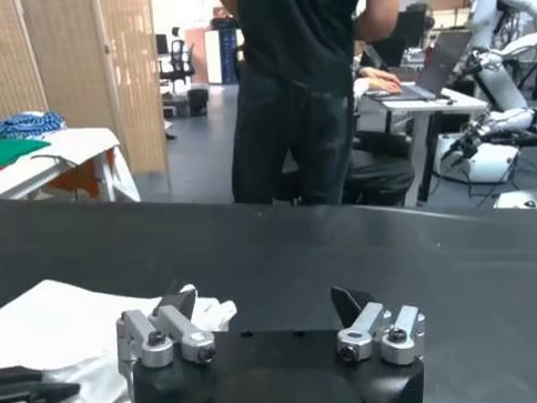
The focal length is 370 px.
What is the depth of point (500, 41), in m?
2.335
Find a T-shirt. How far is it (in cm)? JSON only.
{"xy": [297, 31], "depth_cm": 95.8}
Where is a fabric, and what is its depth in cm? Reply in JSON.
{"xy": [295, 119], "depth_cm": 107.9}
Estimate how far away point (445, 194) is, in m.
2.427
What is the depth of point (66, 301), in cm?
45.8
